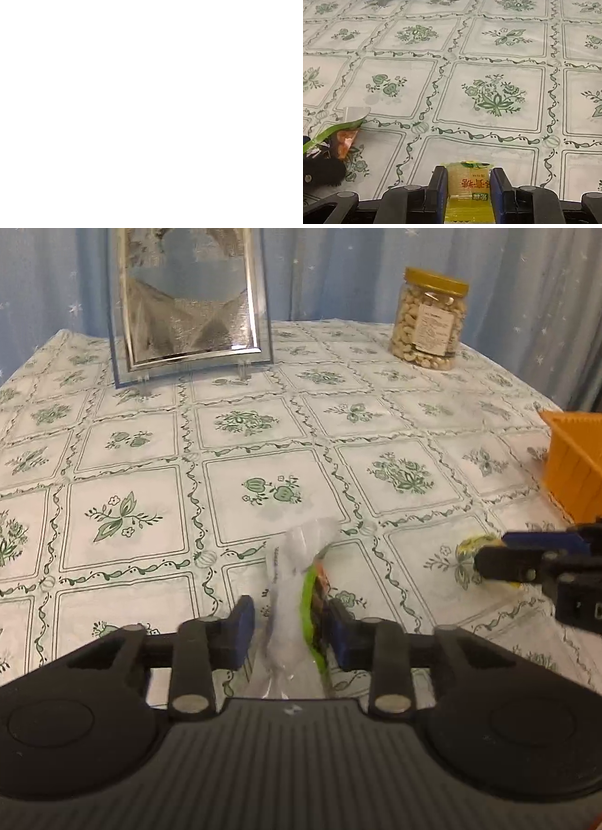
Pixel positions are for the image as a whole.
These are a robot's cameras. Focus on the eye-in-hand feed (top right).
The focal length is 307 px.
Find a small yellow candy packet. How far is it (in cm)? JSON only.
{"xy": [468, 185], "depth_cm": 12.6}
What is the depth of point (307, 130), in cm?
24.7
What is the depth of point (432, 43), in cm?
31.9
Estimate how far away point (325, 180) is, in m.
0.180
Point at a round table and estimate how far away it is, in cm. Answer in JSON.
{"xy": [510, 48], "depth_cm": 29.8}
